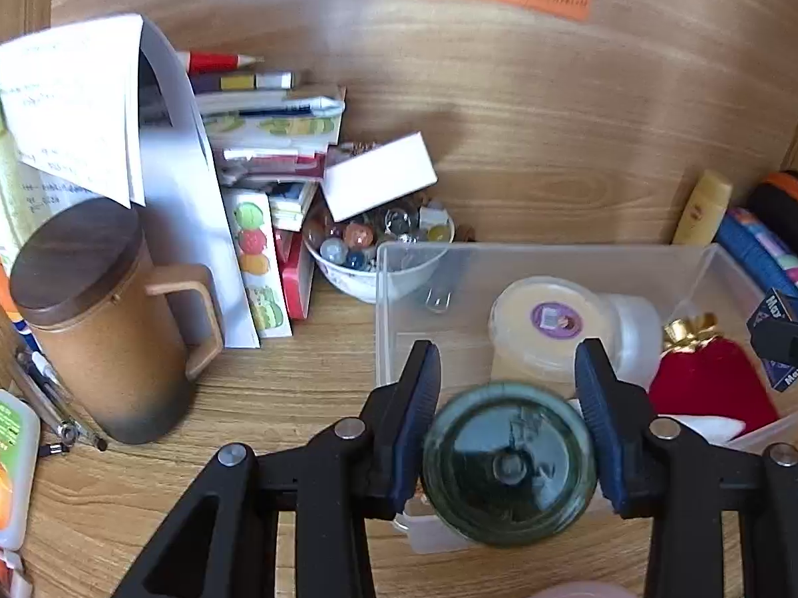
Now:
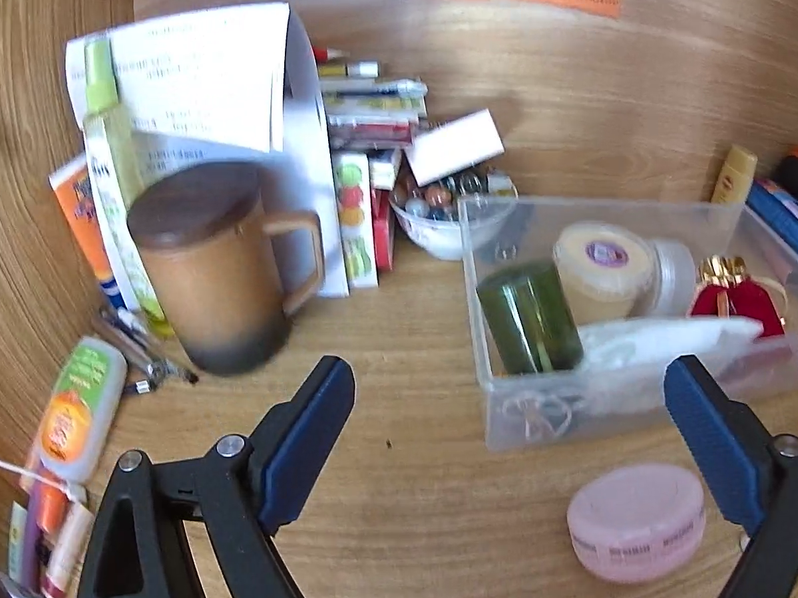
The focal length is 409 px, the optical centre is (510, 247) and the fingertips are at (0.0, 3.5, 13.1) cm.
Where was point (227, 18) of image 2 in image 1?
[85, 37]
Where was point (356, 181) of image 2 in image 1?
[256, 223]
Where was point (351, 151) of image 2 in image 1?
[248, 189]
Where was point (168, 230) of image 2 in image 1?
[44, 299]
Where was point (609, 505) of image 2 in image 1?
out of view
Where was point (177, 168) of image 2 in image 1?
[69, 203]
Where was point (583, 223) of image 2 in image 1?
[528, 280]
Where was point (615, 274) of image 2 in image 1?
[565, 347]
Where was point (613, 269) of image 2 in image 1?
[563, 340]
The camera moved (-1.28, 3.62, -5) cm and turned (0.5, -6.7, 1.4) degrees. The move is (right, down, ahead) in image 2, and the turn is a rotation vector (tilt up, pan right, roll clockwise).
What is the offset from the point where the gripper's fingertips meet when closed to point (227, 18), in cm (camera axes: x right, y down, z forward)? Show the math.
Match in image 1: (85, 37)
Lens distortion: too large to triangulate
Depth ≈ 13.5 cm
Right of the camera ≈ -13.3 cm
Down from the camera ≈ -10.8 cm
From the fingertips = (right, down, depth) - fingertips = (-13.3, -10.8, 13.5) - (0.0, 3.5, 13.1) = (-13.3, -14.3, 0.4) cm
Between the fingers? no
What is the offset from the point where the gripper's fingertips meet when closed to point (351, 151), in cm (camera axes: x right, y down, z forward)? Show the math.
Match in image 1: (248, 189)
Lens distortion: noticeable, but triangulation still works here
Corrected for the turn = (248, 189) rotated by (-0.5, 6.7, -1.4) degrees = (310, 202)
Parallax in y = 202 - 151 = 51 px
Pixels from centre = 202 - 247 = -45 px
Depth = (focal length * move down - pixels from centre * move ahead) / parallax = (409 * 3.62 - (-45) * (-5)) / 51 = (1480.58 - 225) / 51 = 1255.58 / 51 = 24.6 cm
Right of the camera ≈ -10.3 cm
Down from the camera ≈ -6.2 cm
From the fingertips = (right, down, depth) - fingertips = (-10.3, -6.2, 24.6) - (0.0, 3.5, 13.1) = (-10.3, -9.7, 11.5) cm
Between the fingers? no
